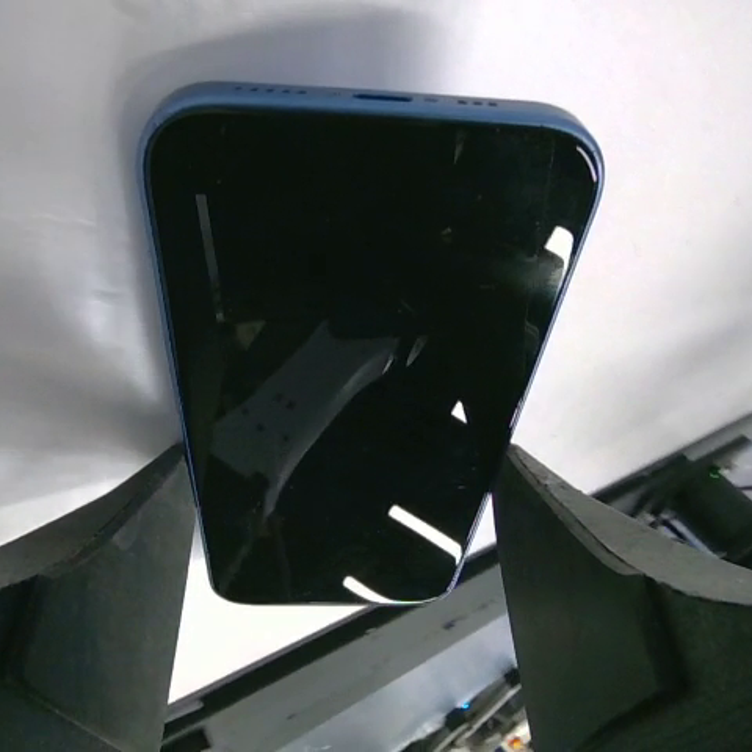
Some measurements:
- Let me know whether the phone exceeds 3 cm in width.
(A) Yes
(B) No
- A
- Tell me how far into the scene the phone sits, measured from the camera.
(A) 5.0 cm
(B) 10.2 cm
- B
